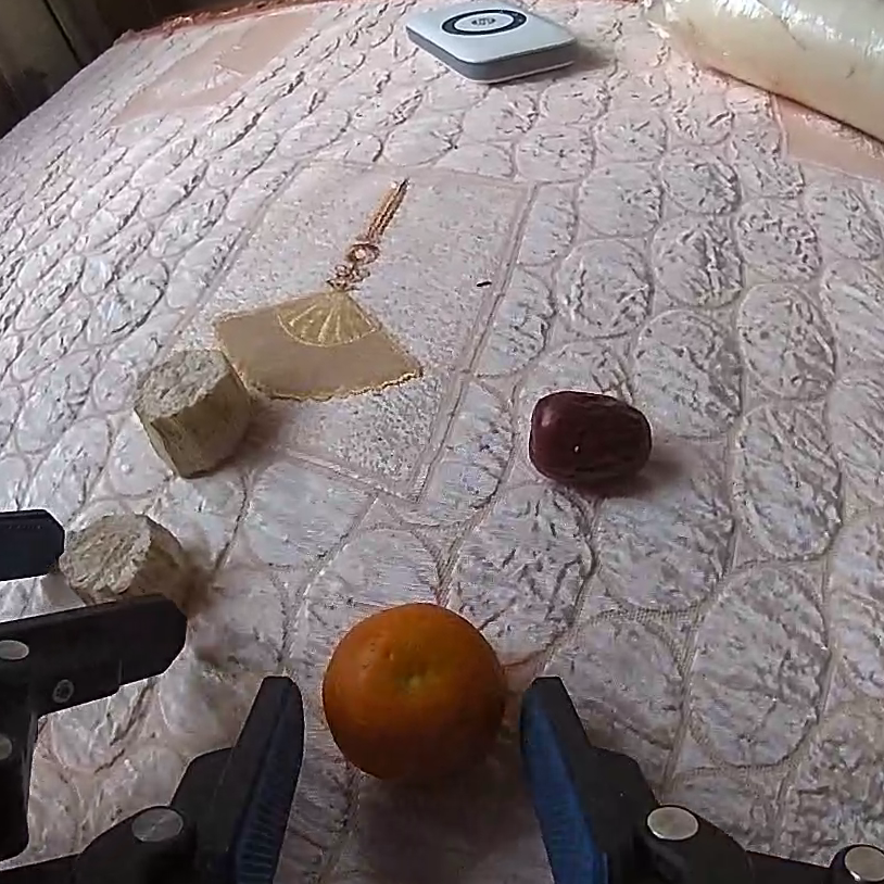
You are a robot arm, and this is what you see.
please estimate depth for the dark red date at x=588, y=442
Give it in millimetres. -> approx. 140 mm
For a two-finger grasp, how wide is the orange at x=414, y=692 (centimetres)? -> approx. 3.3 cm
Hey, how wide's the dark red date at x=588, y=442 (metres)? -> approx. 0.028 m
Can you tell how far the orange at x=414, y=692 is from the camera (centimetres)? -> approx. 11.2 cm
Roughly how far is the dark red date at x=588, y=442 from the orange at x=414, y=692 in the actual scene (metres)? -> approx. 0.067 m
